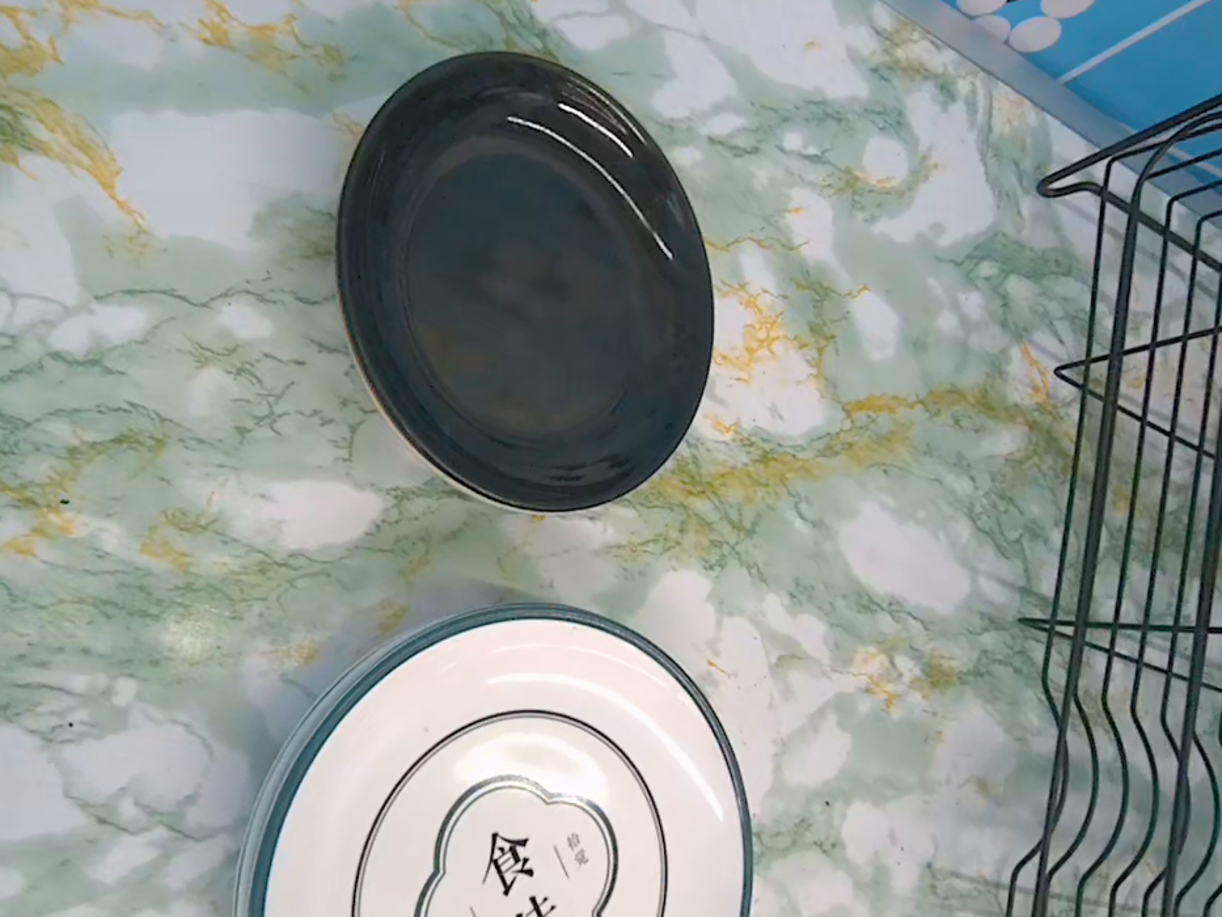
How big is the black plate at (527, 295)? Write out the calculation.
True size ~ 14.9 cm
Edge pixels: (525, 56), (525, 508)
Apparent size = 508 - 56 = 452 px
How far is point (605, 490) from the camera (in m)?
0.318
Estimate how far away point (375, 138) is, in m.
0.280
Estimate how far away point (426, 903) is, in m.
0.293
